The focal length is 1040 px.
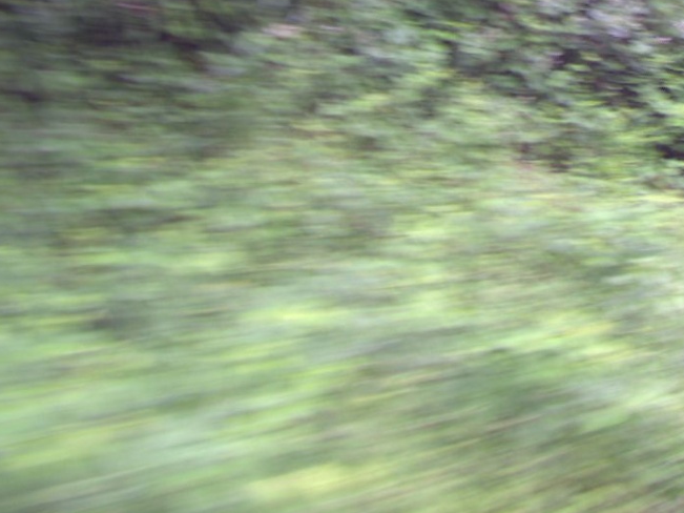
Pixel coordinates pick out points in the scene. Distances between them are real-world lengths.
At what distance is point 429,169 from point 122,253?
2185mm

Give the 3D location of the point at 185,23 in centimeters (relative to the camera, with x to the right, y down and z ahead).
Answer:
(-103, -147, 674)

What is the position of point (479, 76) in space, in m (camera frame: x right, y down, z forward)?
(1.15, -1.44, 8.58)

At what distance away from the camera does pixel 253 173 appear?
5.51 metres

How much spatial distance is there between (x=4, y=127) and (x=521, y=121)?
3771mm

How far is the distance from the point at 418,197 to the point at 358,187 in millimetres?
336

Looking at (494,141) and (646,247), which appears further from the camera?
(494,141)

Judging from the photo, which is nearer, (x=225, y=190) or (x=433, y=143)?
(x=225, y=190)

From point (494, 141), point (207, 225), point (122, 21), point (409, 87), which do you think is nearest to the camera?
point (207, 225)

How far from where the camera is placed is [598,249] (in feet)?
18.3

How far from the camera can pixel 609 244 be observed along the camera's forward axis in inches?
198

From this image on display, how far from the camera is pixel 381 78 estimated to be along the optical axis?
26.0 ft

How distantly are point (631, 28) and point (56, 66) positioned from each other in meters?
5.17

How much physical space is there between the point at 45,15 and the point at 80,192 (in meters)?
1.91

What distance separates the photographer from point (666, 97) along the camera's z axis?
28.6 feet

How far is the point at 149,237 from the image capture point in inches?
188

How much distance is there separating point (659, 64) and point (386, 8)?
9.09ft

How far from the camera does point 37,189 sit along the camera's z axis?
4939 millimetres

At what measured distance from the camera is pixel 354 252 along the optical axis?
5.38m

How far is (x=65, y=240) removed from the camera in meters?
5.41

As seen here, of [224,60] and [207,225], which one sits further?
[224,60]

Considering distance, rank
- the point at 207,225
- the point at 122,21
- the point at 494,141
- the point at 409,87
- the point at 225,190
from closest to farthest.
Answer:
1. the point at 207,225
2. the point at 225,190
3. the point at 122,21
4. the point at 409,87
5. the point at 494,141

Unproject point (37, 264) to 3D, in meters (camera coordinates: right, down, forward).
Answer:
(-1.48, 0.03, 5.12)
